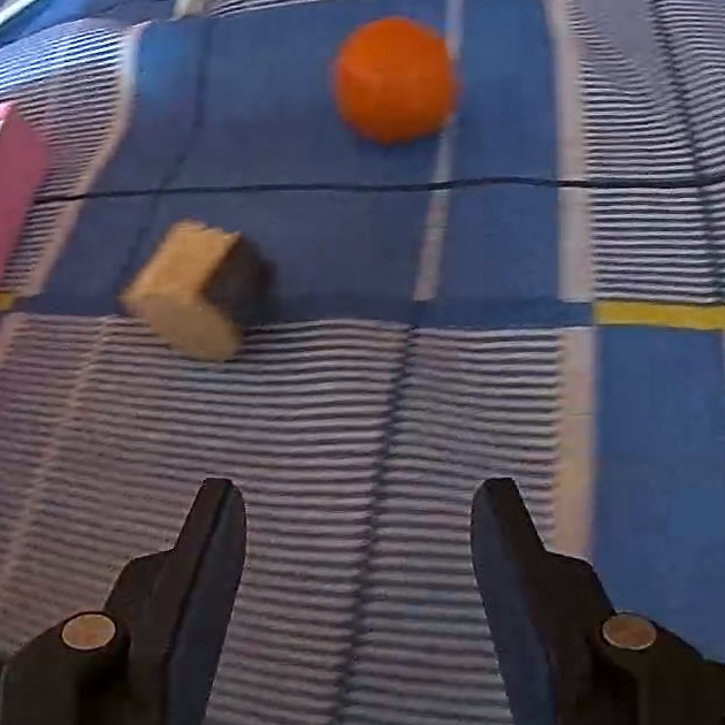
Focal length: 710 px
- Any idea how wide the orange at 394,73 is?
- Approximately 37 mm
